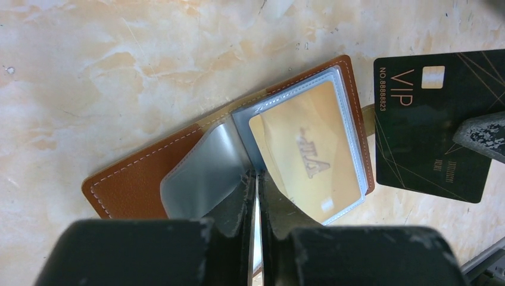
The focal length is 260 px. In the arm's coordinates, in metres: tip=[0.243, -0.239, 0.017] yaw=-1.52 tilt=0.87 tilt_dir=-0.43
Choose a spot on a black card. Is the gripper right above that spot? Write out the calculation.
Black card: at (439, 89)
Where the gripper would land: (251, 173)
Gap right in the image ≈ 0.065 m
Gap up in the image ≈ 0.048 m
Image right, in the arm's axes = (cos(yaw), sin(yaw)) = (cos(-1.52), sin(-1.52)) = (0.051, -0.999)
Image up, in the arm's axes = (-sin(yaw), cos(yaw)) = (0.999, 0.051)
Move = gap right * image right + gap up * image up = 0.065 * (0.051, -0.999) + 0.048 * (0.999, 0.051) = (0.051, -0.062) m
Goal = tip + move = (0.243, -0.239) + (0.051, -0.062) = (0.294, -0.301) m
Distance to move = sqrt(0.051^2 + (-0.062)^2) = 0.080 m
Lined up (within 0.02 m)? 0.080 >= 0.02, so no
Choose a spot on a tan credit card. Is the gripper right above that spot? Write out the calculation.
Tan credit card: at (299, 129)
Where the gripper would land: (251, 173)
Gap right in the image ≈ 0.020 m
Gap up in the image ≈ 0.027 m
Image right, in the arm's axes = (cos(yaw), sin(yaw)) = (cos(-1.52), sin(-1.52)) = (0.051, -0.999)
Image up, in the arm's axes = (-sin(yaw), cos(yaw)) = (0.999, 0.051)
Move = gap right * image right + gap up * image up = 0.020 * (0.051, -0.999) + 0.027 * (0.999, 0.051) = (0.028, -0.019) m
Goal = tip + move = (0.243, -0.239) + (0.028, -0.019) = (0.271, -0.258) m
Distance to move = sqrt(0.028^2 + (-0.019)^2) = 0.034 m
Lined up (within 0.02 m)? 0.034 >= 0.02, so no
